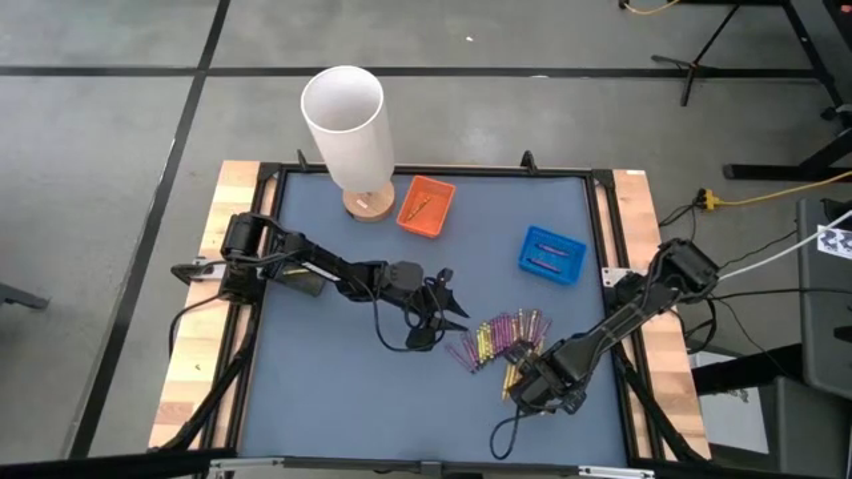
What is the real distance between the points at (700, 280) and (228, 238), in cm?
75.4
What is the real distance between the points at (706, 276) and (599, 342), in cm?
19.1
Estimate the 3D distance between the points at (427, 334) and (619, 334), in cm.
35.3
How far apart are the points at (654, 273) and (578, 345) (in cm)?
16.9
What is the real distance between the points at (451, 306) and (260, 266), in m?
0.40
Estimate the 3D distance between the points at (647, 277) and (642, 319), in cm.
7.2
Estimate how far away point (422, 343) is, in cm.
84.3
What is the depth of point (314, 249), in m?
0.76
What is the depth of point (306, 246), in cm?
74.2
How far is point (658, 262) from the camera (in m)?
0.67
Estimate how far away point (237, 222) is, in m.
0.70
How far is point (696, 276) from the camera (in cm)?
65.8
